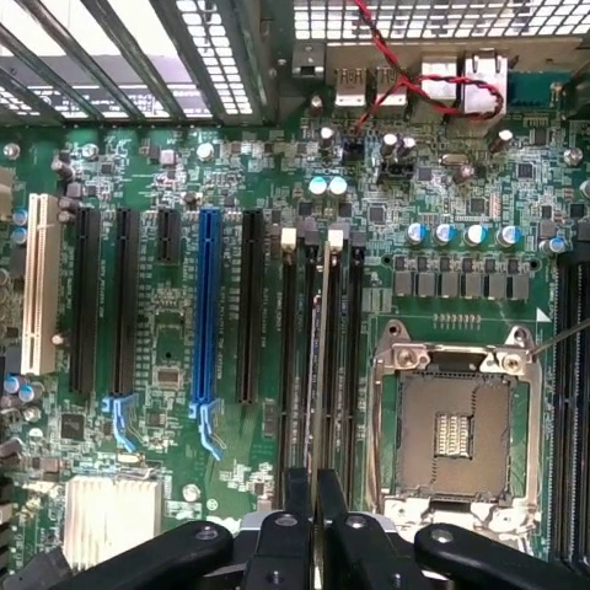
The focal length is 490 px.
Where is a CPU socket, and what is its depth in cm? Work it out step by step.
Location: (451, 430)
Endpoints: (368, 428), (540, 437)
Span in the image = √((540 - 368)² + (437 - 428)²) = 172 px
True span ≈ 7.8 cm
Distance from the camera = focal length · true span / span in the image = 490 · 7.8 / 172 = 22.2 cm
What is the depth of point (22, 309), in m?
0.242
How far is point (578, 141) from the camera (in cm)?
22.0
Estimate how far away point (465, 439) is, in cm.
22.1
